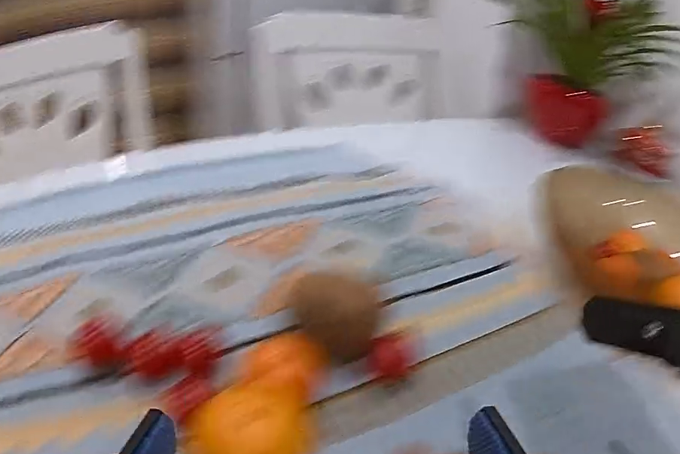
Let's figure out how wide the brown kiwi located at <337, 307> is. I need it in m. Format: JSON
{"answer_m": 0.049}
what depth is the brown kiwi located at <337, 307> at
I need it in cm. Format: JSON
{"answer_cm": 26.1}
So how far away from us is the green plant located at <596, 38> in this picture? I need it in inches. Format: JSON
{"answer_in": 22.7}
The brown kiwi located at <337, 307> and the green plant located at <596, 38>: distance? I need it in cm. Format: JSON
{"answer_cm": 69.3}
